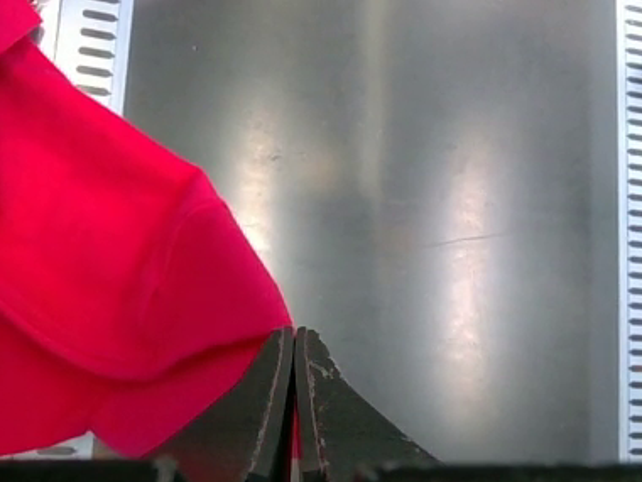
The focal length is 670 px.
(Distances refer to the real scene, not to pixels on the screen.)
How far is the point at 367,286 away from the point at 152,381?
0.139 m

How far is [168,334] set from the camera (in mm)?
347

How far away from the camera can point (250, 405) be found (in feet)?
0.336

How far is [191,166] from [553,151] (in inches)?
9.80

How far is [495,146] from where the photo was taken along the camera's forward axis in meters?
0.458

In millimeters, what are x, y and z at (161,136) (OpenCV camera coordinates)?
(-93, -58, 387)

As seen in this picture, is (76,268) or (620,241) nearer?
(76,268)

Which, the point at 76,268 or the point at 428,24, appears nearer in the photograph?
the point at 76,268

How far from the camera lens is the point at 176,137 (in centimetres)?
39.0

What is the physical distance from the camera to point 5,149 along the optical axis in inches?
13.79

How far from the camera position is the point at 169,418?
1.139 feet

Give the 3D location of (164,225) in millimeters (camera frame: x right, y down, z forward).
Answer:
(-84, -7, 357)

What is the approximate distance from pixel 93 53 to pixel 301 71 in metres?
0.121

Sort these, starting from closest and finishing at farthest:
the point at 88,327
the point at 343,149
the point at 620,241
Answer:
1. the point at 88,327
2. the point at 343,149
3. the point at 620,241

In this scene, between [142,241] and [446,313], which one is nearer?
[142,241]

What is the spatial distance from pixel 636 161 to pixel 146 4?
13.60 inches

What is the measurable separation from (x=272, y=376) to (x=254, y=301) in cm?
23.6

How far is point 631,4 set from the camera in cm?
51.5

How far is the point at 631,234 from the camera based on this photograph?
484mm

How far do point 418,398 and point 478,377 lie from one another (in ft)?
0.144

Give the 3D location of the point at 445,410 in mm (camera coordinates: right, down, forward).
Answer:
(73, 104, 418)

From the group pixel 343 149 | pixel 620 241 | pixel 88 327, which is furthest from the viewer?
pixel 620 241

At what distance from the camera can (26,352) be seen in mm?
340
